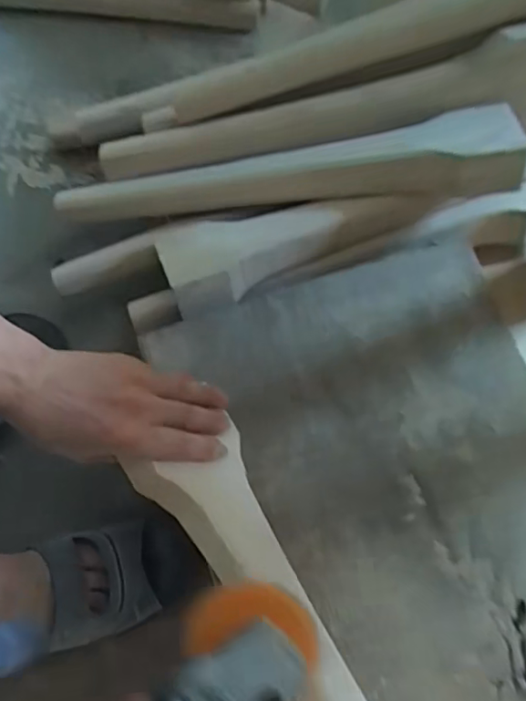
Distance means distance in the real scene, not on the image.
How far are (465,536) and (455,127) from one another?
384mm

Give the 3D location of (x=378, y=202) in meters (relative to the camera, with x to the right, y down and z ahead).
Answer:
(0.110, -0.136, 0.574)

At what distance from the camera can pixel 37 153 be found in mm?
717

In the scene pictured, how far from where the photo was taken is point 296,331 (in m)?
0.52

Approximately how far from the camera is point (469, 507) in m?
0.47

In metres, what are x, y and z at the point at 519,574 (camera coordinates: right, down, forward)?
(0.214, 0.193, 0.458)

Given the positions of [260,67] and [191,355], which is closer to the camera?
[191,355]

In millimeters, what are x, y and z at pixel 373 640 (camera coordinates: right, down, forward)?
(89, 240, 431)

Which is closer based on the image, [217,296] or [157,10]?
[217,296]

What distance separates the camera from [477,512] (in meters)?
0.47

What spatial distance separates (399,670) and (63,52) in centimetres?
86.6

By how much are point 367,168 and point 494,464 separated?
0.972ft

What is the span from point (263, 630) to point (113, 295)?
0.40 m

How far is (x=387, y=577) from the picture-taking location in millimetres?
440

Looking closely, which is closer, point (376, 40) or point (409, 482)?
point (409, 482)

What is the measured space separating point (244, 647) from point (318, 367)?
0.848ft

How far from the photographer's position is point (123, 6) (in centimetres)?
77.5

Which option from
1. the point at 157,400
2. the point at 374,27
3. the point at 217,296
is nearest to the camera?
the point at 157,400

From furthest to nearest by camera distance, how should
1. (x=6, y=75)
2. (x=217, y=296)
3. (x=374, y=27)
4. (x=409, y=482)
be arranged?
1. (x=6, y=75)
2. (x=374, y=27)
3. (x=217, y=296)
4. (x=409, y=482)

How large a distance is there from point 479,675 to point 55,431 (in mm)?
385

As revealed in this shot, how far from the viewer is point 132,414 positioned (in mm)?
368

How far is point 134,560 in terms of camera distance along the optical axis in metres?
0.53

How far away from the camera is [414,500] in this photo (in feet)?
1.55
